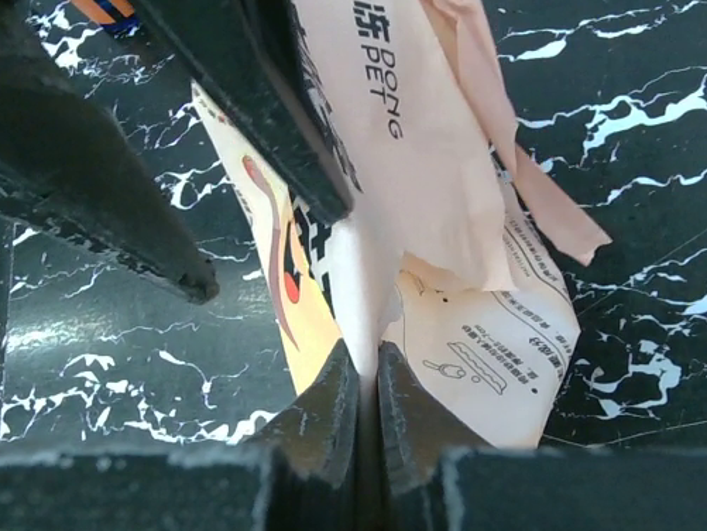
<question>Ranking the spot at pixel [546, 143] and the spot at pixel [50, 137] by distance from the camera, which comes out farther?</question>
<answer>spot at pixel [546, 143]</answer>
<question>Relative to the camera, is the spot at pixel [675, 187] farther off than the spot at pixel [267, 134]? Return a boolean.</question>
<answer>True</answer>
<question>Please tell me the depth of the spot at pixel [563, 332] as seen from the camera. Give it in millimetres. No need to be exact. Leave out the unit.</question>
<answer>187</answer>
